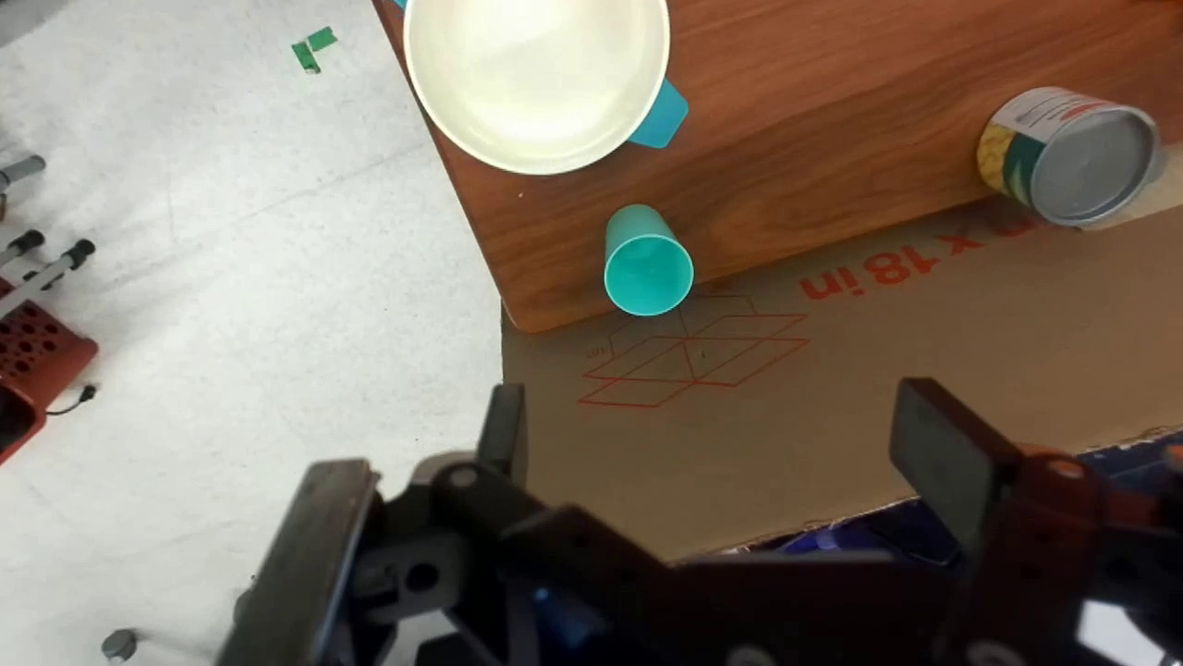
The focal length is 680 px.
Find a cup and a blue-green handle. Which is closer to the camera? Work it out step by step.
Cup: pixel (647, 257), depth ≈ 40.9 cm
Blue-green handle: pixel (663, 121), depth ≈ 36.1 cm
Comparison: 36.1 < 40.9
Closer: blue-green handle
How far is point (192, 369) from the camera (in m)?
1.35
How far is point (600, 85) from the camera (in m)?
0.39
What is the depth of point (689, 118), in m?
0.40
